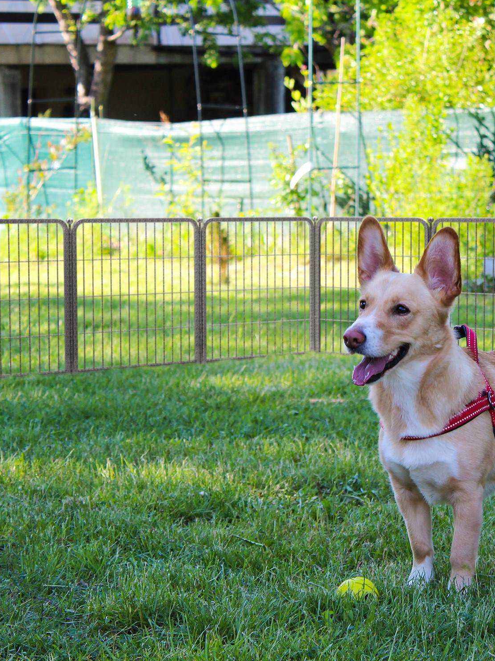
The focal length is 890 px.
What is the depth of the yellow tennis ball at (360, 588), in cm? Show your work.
Opposite edges: (336, 592), (376, 587)
Actual size ≈ 14.4 cm
Size in the image = √((376 − 336)² + (592 − 587)²) = 40 px
Depth = focal length × actual size / size in the image = 890 × 14.4 / 40 = 320.4 cm
